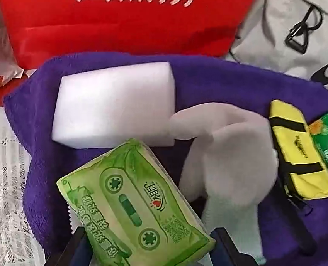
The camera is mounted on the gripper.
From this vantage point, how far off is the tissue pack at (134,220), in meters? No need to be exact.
0.10 meters

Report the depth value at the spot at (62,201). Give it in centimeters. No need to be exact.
13 centimeters

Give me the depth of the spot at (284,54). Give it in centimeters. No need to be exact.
24 centimeters

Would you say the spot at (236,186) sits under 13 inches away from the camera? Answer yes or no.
yes

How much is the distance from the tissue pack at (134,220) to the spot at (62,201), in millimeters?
57 millimeters

